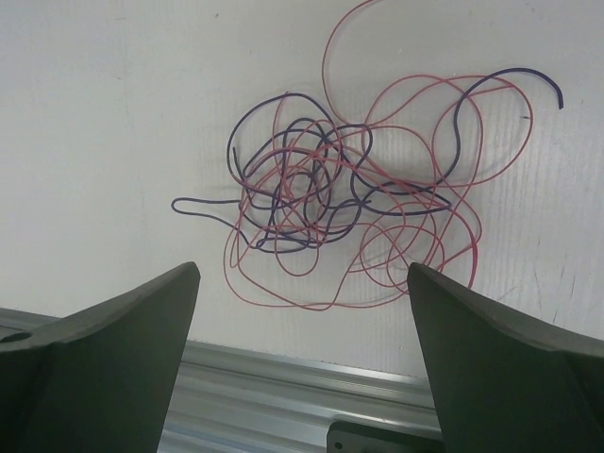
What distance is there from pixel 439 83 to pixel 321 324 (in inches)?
7.42

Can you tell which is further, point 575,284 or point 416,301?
point 575,284

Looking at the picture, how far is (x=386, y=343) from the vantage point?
273mm

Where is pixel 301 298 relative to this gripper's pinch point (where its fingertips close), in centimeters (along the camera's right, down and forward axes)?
(-0.2, 3.9, 13.8)

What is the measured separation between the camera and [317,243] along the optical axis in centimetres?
27.1

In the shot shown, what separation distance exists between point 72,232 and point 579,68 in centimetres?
41.5

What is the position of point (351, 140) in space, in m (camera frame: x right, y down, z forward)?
(0.031, -0.058, 0.249)

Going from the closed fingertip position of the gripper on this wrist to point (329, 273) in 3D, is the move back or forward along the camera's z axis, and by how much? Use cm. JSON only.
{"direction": "forward", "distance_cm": 12.6}

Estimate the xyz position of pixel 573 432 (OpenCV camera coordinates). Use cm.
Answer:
(4.5, 3.5, 6.2)

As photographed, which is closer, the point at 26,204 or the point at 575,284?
the point at 575,284

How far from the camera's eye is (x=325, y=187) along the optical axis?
0.261 meters

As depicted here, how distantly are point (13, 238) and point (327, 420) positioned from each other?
0.363m

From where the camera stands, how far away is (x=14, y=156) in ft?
1.159

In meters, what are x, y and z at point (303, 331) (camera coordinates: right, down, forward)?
(-0.002, 0.085, 0.293)

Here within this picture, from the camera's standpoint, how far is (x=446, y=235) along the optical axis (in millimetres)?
241

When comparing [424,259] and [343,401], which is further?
[343,401]

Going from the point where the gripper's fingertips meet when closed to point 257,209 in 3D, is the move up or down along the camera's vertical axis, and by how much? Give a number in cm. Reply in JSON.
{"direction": "up", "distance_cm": 3.0}

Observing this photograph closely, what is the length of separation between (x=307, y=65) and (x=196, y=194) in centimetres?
13.1

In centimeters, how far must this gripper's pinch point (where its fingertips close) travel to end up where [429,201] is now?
12.7

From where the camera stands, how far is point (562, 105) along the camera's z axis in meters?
0.207

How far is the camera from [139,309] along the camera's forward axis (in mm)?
97

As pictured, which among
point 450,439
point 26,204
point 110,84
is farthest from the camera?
point 26,204

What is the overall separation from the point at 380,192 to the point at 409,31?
3.97 inches

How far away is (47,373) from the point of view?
6.2cm

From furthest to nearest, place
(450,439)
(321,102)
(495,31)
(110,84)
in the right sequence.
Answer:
1. (110,84)
2. (321,102)
3. (495,31)
4. (450,439)

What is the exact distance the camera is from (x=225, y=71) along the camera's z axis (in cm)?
26.9

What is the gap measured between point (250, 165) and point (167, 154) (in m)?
0.076
